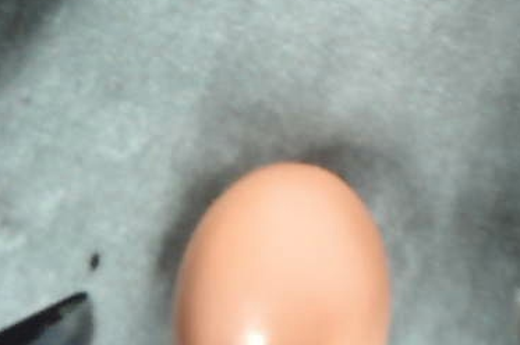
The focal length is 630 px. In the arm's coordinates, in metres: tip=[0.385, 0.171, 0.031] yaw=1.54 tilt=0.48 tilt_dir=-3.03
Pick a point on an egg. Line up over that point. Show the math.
Egg: at (282, 313)
Where the gripper would land: (315, 309)
Gap right in the picture ≈ -0.005 m
Gap up in the picture ≈ 0.001 m
Picture right, in the arm's axes = (cos(yaw), sin(yaw)) = (cos(1.54), sin(1.54)) = (0.031, 1.000)
Picture up, in the arm's axes = (-sin(yaw), cos(yaw)) = (-1.000, 0.031)
Move = gap right * picture right + gap up * picture up = -0.005 * (0.031, 1.000) + 0.001 * (-1.000, 0.031) = (-0.001, -0.005) m
New position = tip + move = (0.385, 0.171) + (-0.001, -0.005) = (0.384, 0.166) m
Length of the move = sqrt((-0.001)^2 + (-0.005)^2) = 0.005 m
Already lined up (within 0.02 m)? 0.005 < 0.02, so yes
